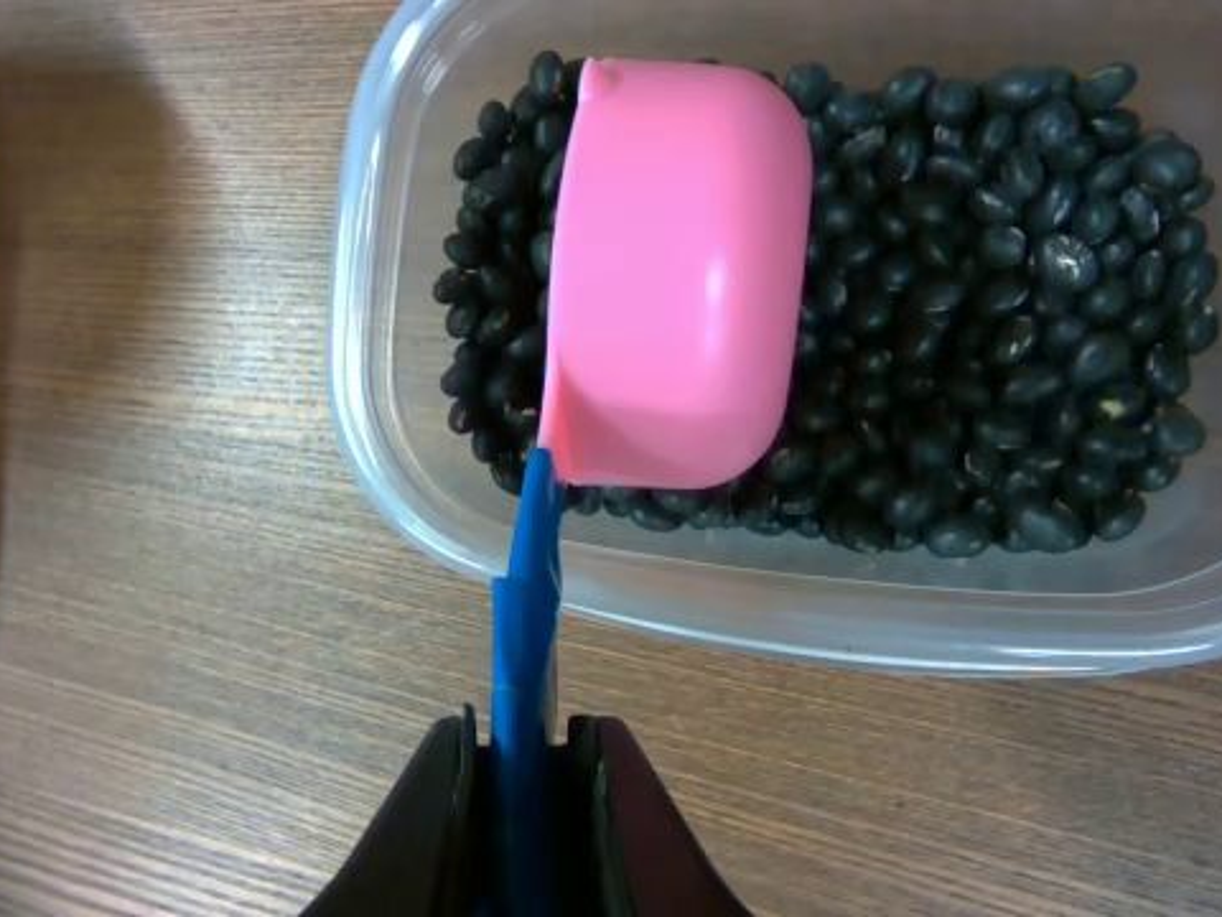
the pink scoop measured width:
3.8 cm
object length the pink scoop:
6.5 cm
